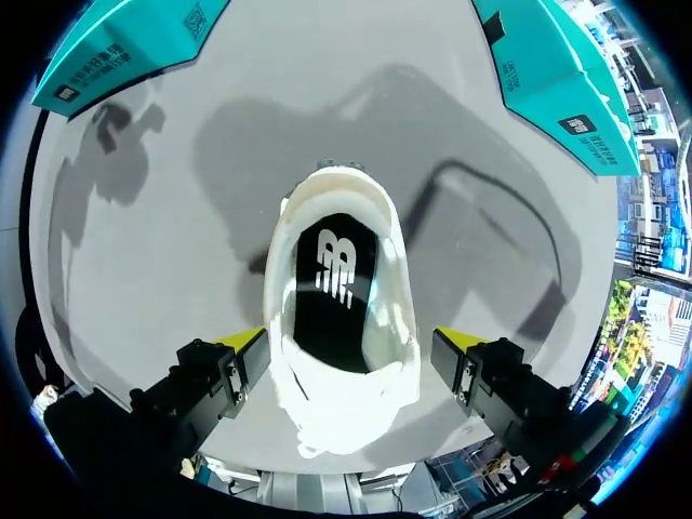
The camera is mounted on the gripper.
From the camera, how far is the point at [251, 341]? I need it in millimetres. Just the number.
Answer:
89
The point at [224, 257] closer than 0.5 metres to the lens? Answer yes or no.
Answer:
yes
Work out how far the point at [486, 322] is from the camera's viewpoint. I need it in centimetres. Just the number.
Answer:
24.9
